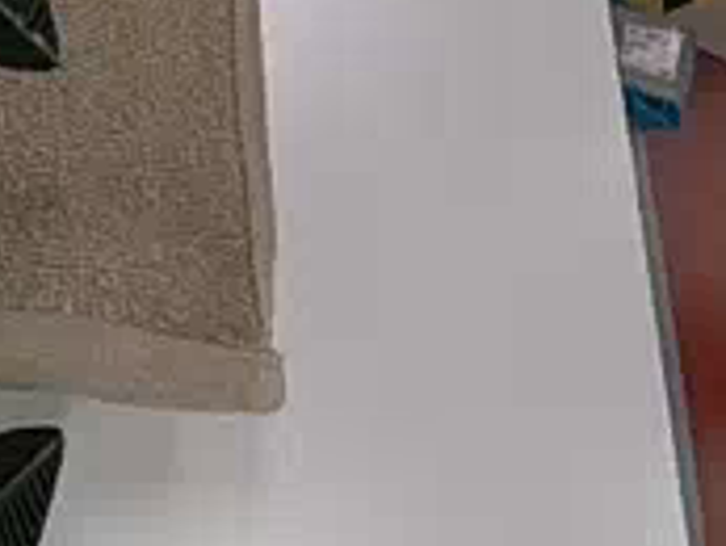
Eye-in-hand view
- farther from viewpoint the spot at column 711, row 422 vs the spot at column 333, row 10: spot at column 711, row 422
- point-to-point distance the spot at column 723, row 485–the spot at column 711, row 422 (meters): 0.150
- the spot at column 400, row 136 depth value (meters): 0.333
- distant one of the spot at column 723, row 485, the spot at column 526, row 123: spot at column 723, row 485
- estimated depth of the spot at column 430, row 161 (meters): 0.341
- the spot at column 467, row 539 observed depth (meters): 0.318
